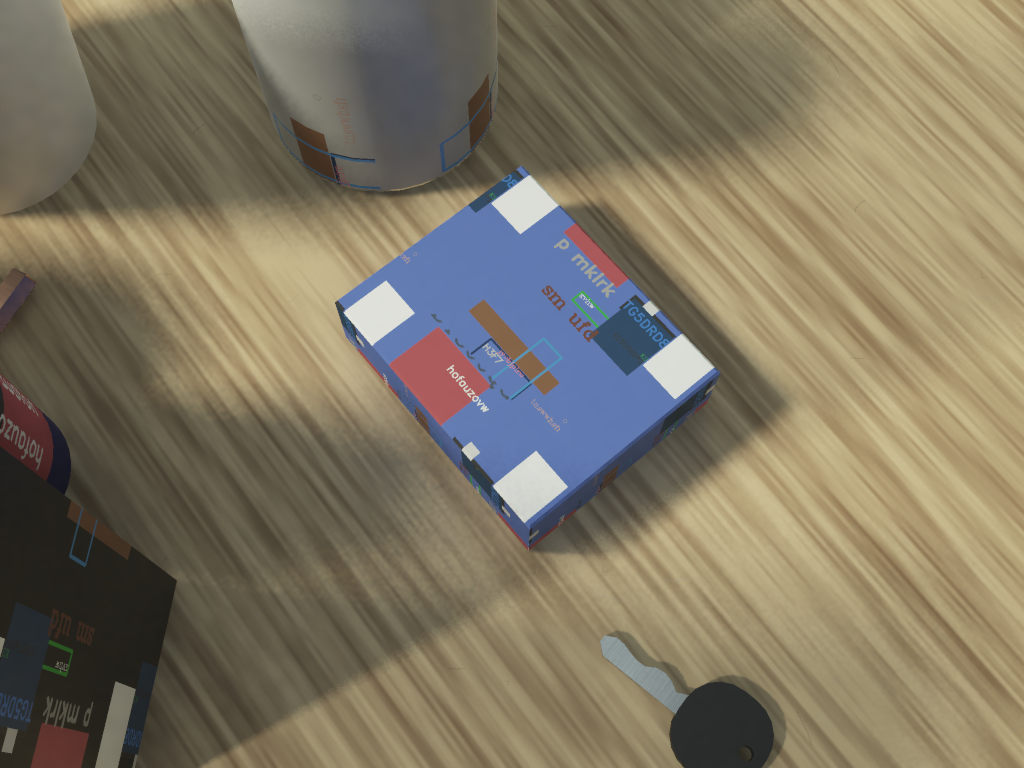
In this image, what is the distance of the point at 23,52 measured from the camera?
32.4 cm

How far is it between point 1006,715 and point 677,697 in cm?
9.0

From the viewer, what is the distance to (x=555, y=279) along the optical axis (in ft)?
1.126

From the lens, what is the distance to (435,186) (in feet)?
1.261

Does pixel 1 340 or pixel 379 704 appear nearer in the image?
pixel 379 704

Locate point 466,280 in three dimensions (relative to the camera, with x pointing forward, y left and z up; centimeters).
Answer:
(34.3, 1.3, 2.9)

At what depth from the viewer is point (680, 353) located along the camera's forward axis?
335mm

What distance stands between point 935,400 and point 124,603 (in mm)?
235

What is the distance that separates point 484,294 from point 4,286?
14.6 centimetres

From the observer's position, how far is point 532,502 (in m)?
0.321

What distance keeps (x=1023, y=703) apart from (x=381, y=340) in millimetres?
202

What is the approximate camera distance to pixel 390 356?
0.335 m

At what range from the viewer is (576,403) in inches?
13.00

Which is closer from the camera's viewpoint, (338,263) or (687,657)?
(687,657)

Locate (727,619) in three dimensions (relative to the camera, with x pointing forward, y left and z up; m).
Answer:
(0.337, -0.060, -0.066)

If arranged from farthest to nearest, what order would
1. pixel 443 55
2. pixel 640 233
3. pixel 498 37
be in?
pixel 498 37 > pixel 640 233 > pixel 443 55

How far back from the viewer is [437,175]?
1.244ft
